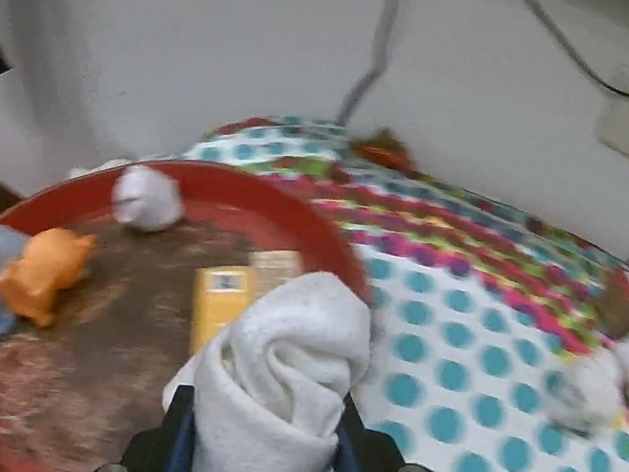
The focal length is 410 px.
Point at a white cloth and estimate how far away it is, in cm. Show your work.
Position in the image: (273, 381)
Edges: (196, 354), (323, 470)
Apparent span = √((323 − 196)² + (470 − 354)²) = 172 px
Real span ≈ 4.3 cm
Distance = focal length × real span ÷ apparent span = 410 × 4.3 ÷ 172 = 10.2 cm
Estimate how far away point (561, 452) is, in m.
0.194
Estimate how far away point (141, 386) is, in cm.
24.1
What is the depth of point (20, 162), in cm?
121.4
